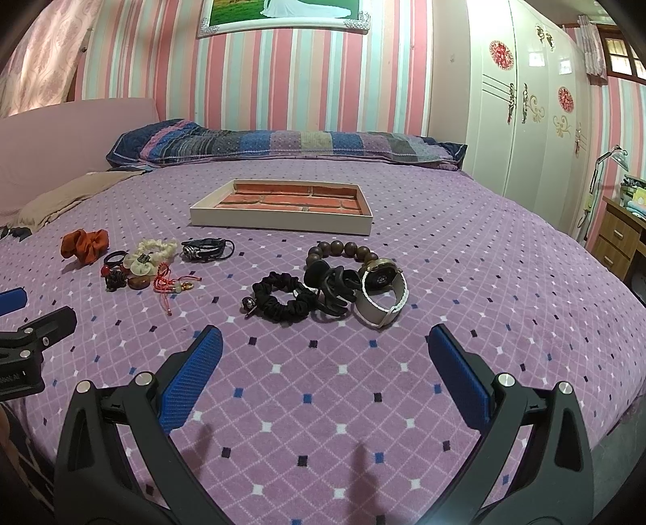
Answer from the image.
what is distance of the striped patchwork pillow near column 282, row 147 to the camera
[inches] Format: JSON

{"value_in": 47.1}

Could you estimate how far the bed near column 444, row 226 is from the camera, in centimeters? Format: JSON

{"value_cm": 48.8}

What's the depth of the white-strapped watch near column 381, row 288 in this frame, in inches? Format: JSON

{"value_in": 11.3}

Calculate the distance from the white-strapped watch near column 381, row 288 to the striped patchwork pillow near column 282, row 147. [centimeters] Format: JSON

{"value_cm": 112.5}

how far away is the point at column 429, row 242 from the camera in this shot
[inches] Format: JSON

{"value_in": 15.9}

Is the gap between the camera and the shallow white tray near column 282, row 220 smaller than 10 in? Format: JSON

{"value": false}

